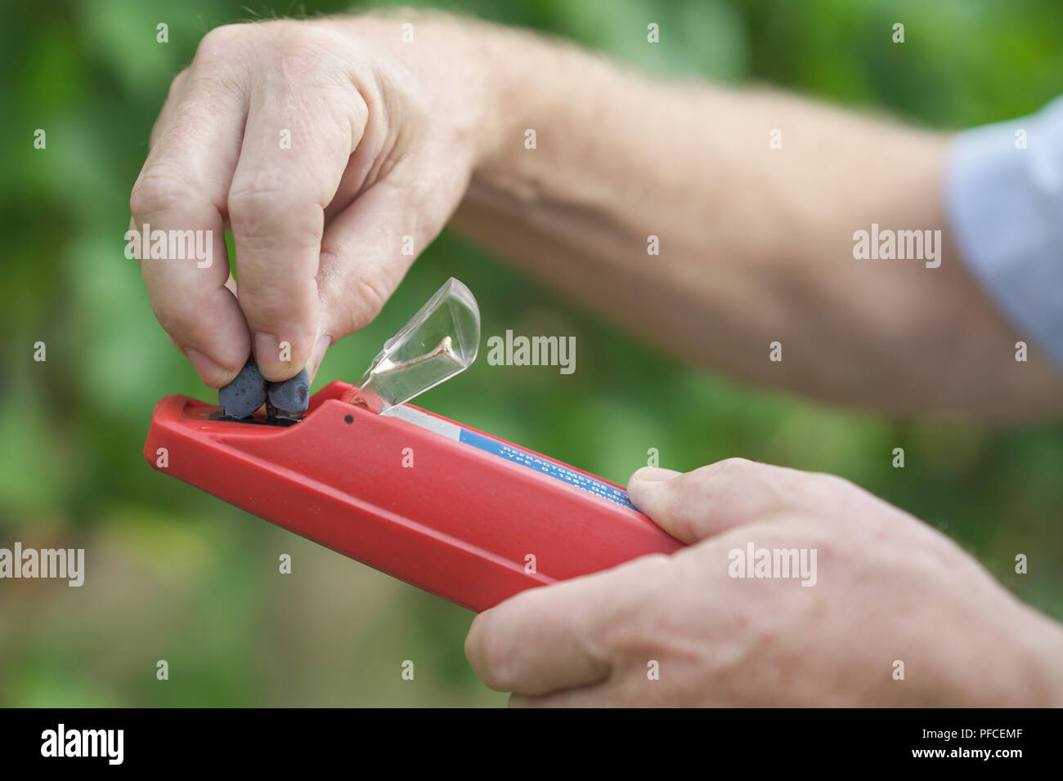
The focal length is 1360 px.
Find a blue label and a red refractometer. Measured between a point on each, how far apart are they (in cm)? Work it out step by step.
Blue label: at (545, 466), depth: about 32.8 cm
Red refractometer: at (408, 475), depth: about 31.8 cm
Difference across the image: about 3.2 cm
Depth difference = 32.8 - 31.8 = 1.0 cm
Distance = sqrt(difference across the image^2 + depth difference^2) = sqrt(3.2^2 + 1.0^2) = 3.4 cm
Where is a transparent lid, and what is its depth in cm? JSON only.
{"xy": [424, 350], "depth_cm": 33.4}
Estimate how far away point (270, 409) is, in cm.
33.3
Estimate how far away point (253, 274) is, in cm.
30.6
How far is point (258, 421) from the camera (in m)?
0.334
